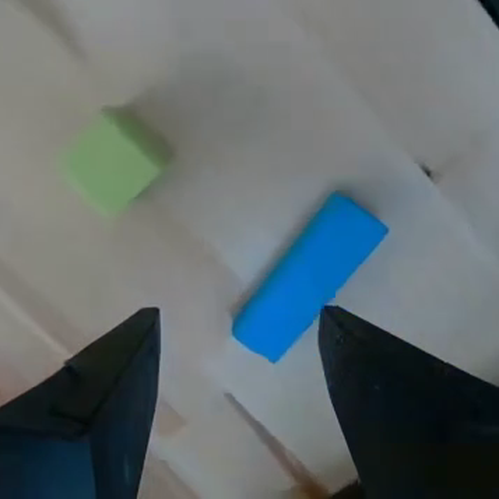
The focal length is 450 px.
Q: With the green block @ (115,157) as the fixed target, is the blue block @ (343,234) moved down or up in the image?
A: Up.
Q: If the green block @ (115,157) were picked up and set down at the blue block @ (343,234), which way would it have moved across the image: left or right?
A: Right.
